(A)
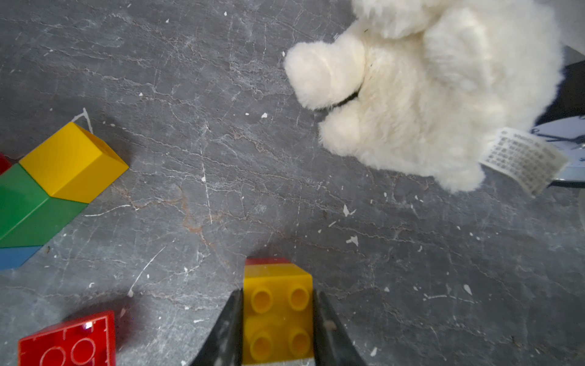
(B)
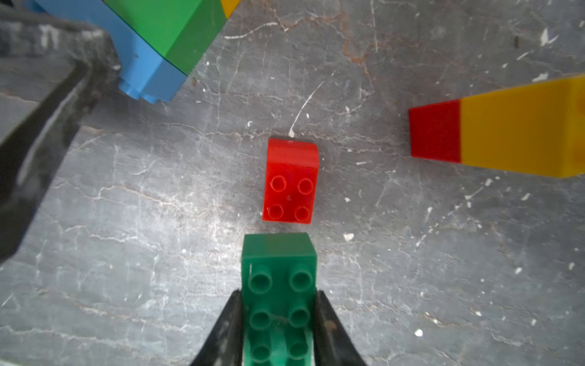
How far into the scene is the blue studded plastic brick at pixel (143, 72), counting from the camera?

4 in

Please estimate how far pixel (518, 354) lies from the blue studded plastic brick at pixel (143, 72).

14 in

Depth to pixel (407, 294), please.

7 in

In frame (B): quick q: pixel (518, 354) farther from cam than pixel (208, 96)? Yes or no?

yes

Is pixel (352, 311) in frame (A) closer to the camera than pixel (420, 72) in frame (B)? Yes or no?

no

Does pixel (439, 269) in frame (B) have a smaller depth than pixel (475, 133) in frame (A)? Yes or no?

no

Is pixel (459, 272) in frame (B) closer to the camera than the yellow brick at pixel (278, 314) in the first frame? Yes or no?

no

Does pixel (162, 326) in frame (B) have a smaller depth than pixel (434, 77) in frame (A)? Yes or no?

no

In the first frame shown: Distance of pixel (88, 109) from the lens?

7 in

